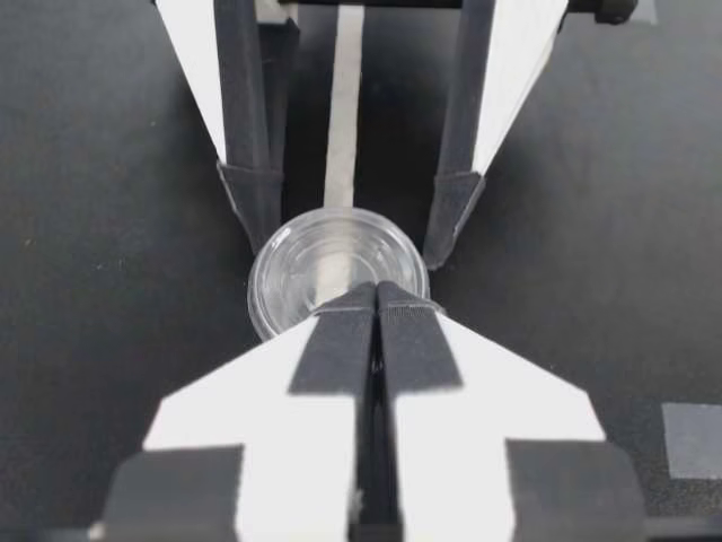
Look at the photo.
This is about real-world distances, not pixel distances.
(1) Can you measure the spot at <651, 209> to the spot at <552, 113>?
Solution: 4.6cm.
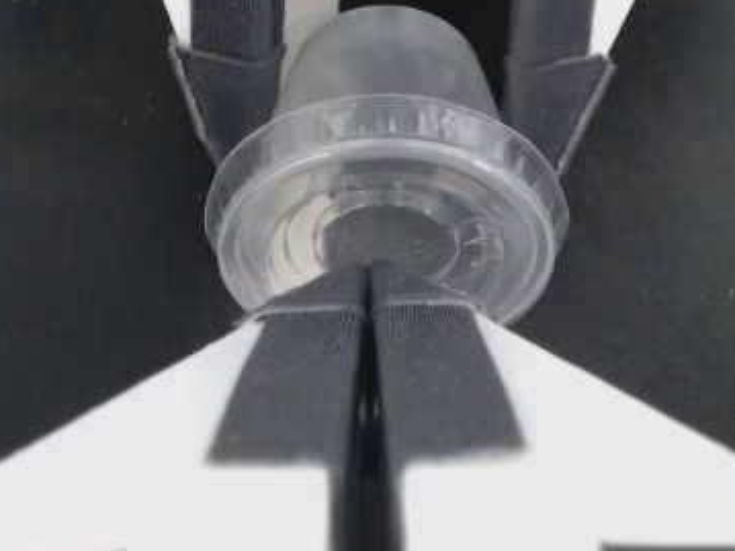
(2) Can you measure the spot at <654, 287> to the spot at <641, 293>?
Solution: 0.2cm.
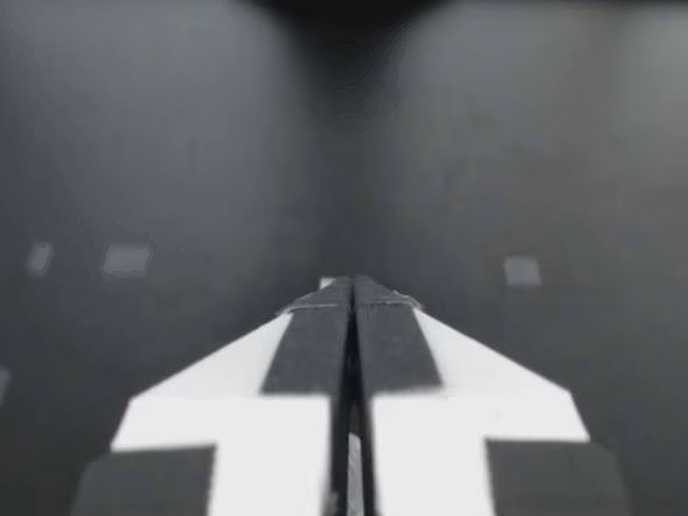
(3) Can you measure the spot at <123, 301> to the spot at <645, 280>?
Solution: 28.2cm.
